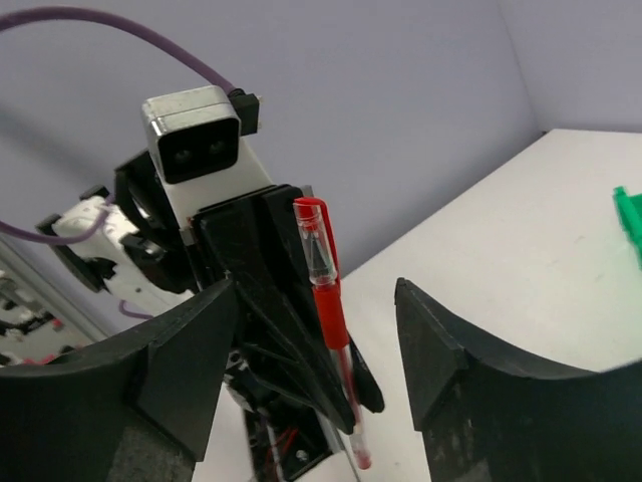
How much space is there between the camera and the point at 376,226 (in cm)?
84.7

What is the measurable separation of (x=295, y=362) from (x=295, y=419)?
1.308ft

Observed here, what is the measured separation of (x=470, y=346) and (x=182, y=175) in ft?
0.563

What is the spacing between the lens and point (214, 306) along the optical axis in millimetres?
122

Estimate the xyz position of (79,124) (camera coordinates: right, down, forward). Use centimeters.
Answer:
(-39.8, -18.1, 61.9)

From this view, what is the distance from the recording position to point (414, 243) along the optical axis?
0.772 m

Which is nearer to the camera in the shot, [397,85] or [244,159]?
[244,159]

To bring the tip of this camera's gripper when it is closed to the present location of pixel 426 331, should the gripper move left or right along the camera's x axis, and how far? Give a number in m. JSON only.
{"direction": "right", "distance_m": 0.031}

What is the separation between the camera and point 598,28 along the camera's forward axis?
64.1 cm

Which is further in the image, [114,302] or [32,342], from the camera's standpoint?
[32,342]

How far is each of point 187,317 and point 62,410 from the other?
4.8 centimetres

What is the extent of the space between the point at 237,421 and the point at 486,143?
2.452 ft

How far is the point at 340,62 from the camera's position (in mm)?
725

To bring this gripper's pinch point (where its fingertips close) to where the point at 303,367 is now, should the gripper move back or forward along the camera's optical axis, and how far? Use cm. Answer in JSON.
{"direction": "forward", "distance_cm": 3.8}

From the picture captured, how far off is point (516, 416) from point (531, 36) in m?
0.907

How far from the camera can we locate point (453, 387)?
79 mm

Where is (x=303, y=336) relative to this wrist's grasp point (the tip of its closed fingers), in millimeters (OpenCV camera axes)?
(-7, 28, 38)

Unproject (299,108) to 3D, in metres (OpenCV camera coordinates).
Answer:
(-0.056, -0.238, 0.726)

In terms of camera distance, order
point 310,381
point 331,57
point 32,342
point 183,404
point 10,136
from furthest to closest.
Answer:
point 32,342 → point 331,57 → point 10,136 → point 310,381 → point 183,404

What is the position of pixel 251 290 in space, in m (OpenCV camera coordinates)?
(-0.039, 0.026, 0.195)

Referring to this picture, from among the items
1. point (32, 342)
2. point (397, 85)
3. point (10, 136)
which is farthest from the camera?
point (32, 342)

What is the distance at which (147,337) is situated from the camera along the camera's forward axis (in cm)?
8.9

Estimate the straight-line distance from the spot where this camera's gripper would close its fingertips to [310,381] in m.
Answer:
0.062

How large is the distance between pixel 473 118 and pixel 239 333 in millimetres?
785

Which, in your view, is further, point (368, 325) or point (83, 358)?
point (368, 325)

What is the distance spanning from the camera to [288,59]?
2.277 ft

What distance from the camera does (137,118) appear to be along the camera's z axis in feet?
2.108
